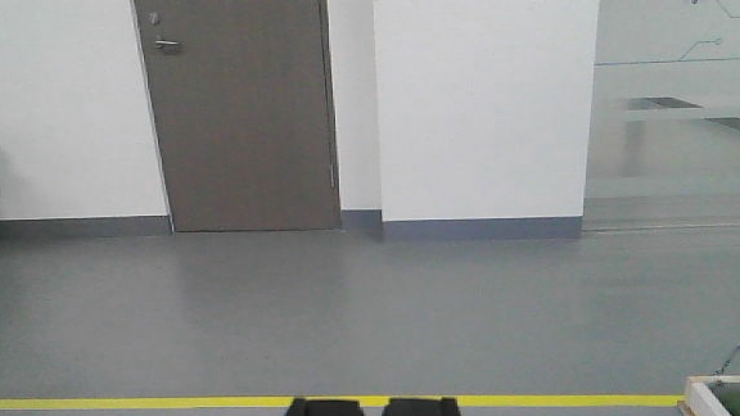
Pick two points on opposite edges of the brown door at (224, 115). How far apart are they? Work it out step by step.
Actual size: about 90.9 cm
Edge pixels: (154, 120), (331, 108)
Apparent size = sqrt((331 - 154)^2 + (120 - 108)^2) = 177 px
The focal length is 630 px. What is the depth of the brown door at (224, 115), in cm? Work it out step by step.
Distance = focal length * actual size / apparent size = 630 * 90.9 / 177 = 323.5 cm
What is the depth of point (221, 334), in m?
2.270
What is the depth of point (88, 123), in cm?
326.7
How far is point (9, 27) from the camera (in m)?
3.110
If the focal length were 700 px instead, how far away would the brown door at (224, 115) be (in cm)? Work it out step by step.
Distance = focal length * actual size / apparent size = 700 * 90.9 / 177 = 359.5 cm
